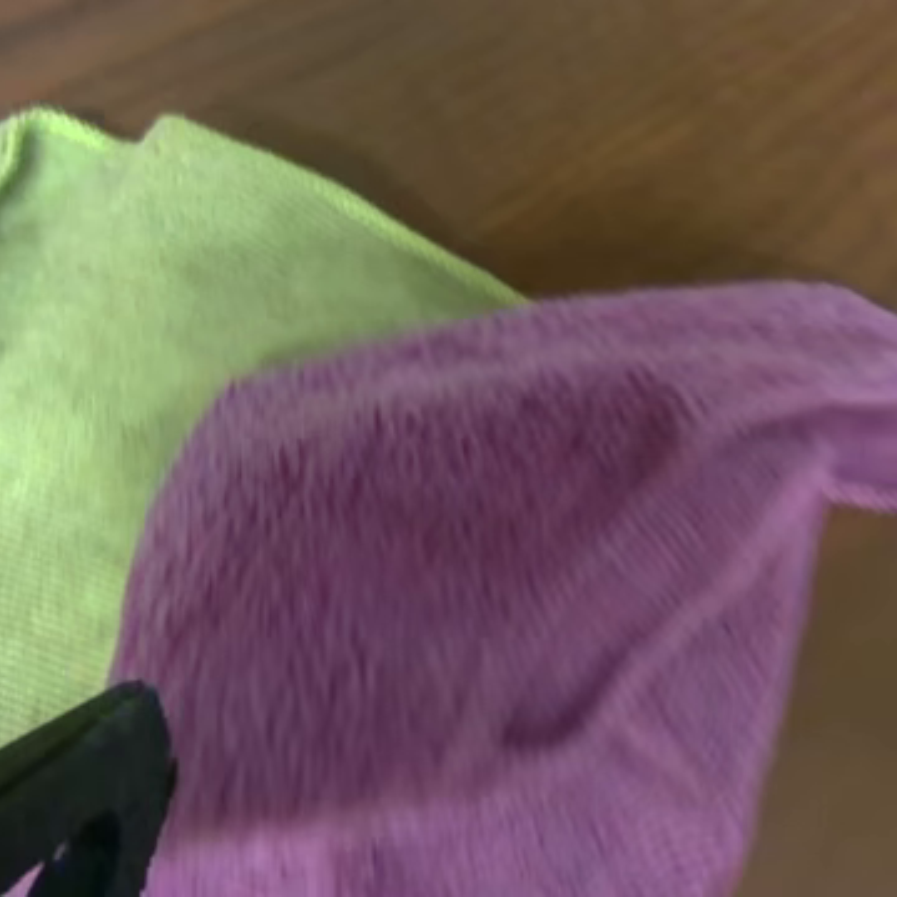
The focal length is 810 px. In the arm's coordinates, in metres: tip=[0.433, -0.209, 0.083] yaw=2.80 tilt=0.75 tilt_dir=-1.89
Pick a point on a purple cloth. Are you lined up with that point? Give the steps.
Purple cloth: at (469, 586)
Spot straight below the gripper: (541, 733)
Error right in the picture ≈ -0.012 m
Error up in the picture ≈ 0.023 m
Picture right, in the arm's axes = (cos(yaw), sin(yaw)) = (cos(2.80), sin(2.80)) = (-0.942, 0.335)
Picture up, in the arm's axes = (-sin(yaw), cos(yaw)) = (-0.335, -0.942)
Move = error right · picture right + error up · picture up = -0.012 · (-0.942, 0.335) + 0.023 · (-0.335, -0.942) = (0.004, -0.026) m
New position = tip + move = (0.433, -0.209) + (0.004, -0.026) = (0.437, -0.235) m
Length of the move = √(0.004² + (-0.026)²) = 0.026 m
Lined up (within 0.02 m)? 0.026 ≥ 0.02, so no
